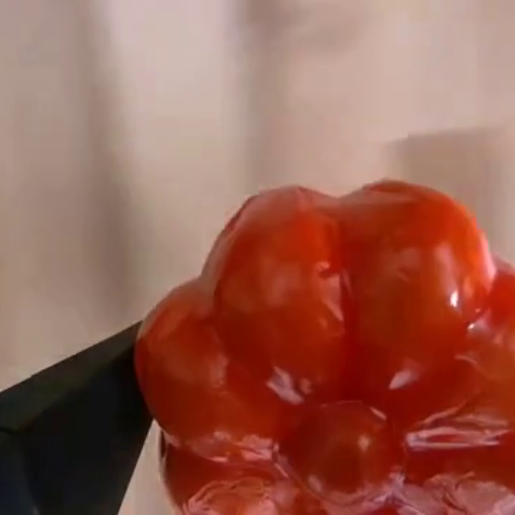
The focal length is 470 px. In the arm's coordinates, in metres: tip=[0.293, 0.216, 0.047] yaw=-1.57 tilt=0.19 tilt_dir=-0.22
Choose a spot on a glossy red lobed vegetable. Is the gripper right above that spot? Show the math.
Glossy red lobed vegetable: at (352, 329)
Going straight down, the gripper lands at: (346, 339)
Gap right in the picture ≈ -0.005 m
Gap up in the picture ≈ 0.016 m
Picture right, in the arm's axes = (cos(yaw), sin(yaw)) = (cos(-1.57), sin(-1.57)) = (0.001, -1.000)
Picture up, in the arm's axes = (-sin(yaw), cos(yaw)) = (1.000, 0.001)
Move = gap right · picture right + gap up · picture up = -0.005 · (0.001, -1.000) + 0.016 · (1.000, 0.001) = (0.016, 0.005) m
New position = tip + move = (0.293, 0.216) + (0.016, 0.005) = (0.309, 0.221) m
Distance to move = √(0.016² + 0.005²) = 0.017 m
Lined up (within 0.02 m)? 0.017 < 0.02, so yes
